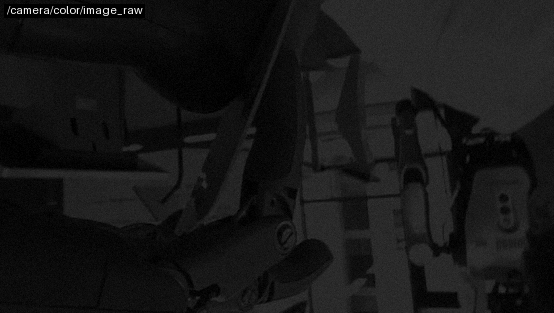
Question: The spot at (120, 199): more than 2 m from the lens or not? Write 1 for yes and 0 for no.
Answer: 1

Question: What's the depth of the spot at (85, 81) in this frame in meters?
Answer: 1.04 m.

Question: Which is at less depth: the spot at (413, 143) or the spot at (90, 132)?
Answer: The spot at (90, 132).

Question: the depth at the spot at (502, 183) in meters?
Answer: 1.49 m.

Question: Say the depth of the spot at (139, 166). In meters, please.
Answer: 1.11 m.

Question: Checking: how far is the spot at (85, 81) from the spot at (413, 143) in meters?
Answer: 1.14 m.

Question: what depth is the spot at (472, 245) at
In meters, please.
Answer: 1.51 m.

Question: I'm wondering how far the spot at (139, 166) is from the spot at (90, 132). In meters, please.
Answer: 0.16 m.

